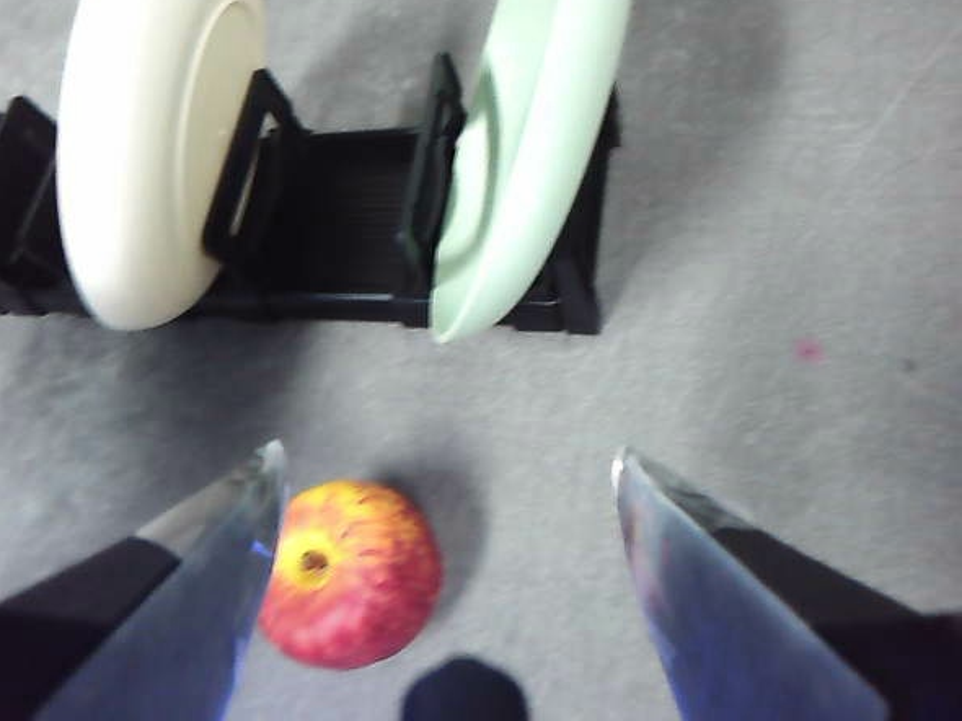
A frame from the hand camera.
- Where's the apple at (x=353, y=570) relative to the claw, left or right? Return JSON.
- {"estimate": "left"}
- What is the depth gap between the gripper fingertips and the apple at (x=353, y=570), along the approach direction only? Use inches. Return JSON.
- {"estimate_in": 4.6}
